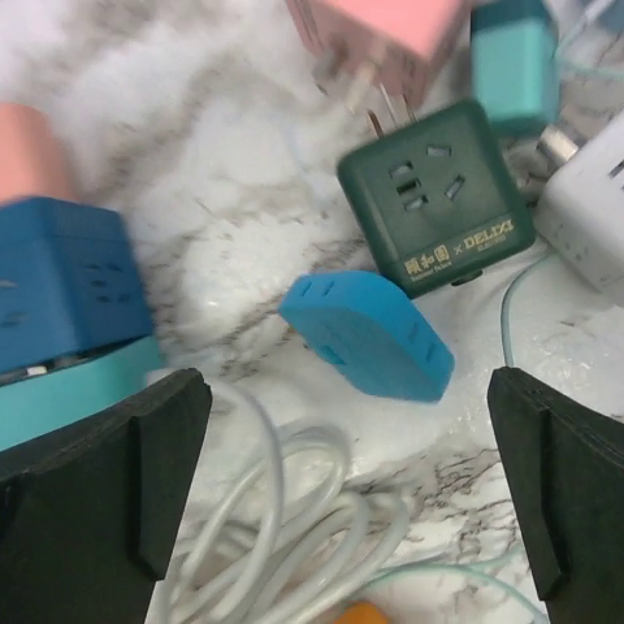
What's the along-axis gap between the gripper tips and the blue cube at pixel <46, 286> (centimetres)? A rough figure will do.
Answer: 5
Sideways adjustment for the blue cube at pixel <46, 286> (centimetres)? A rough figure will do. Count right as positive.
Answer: -11
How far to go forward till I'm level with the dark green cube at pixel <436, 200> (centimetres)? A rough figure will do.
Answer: 6
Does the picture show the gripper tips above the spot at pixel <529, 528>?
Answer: yes
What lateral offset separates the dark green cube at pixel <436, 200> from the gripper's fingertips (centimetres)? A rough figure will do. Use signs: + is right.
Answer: 3
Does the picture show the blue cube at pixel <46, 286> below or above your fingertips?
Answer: above
